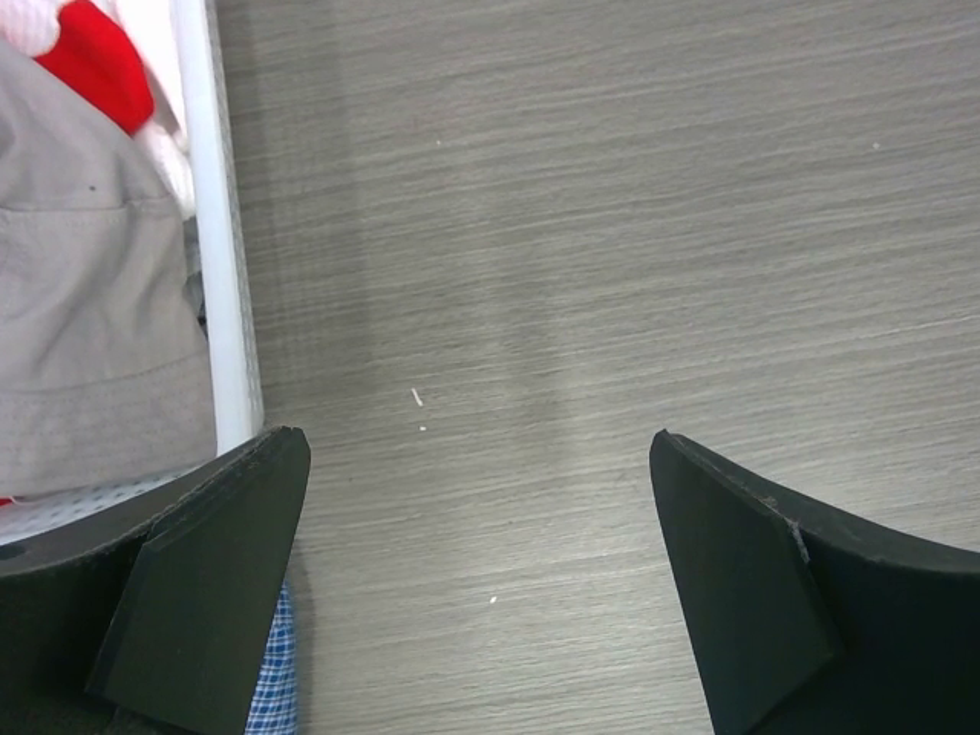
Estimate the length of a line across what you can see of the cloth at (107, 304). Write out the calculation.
Actual size ≈ 16.1 cm
Edges: (107, 120), (107, 481)
Apparent size = 481 − 120 = 361 px
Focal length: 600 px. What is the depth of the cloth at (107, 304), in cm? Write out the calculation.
Depth = focal length × actual size ÷ apparent size = 600 × 16.1 ÷ 361 = 26.8 cm
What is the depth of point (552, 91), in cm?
34.5
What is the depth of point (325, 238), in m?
0.345
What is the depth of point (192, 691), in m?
0.092
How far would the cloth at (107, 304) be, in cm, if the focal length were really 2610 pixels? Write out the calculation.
Depth = focal length × actual size ÷ apparent size = 2610 × 16.1 ÷ 361 = 116.4 cm
